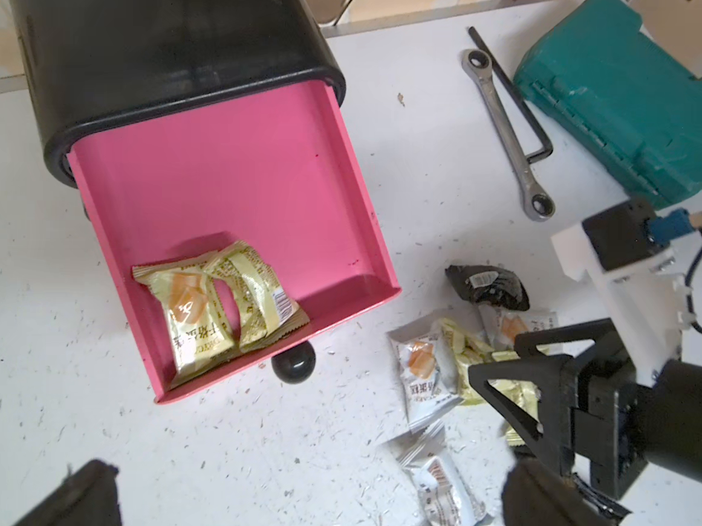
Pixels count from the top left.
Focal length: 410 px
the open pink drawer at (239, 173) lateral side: left
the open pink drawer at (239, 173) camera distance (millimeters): 293
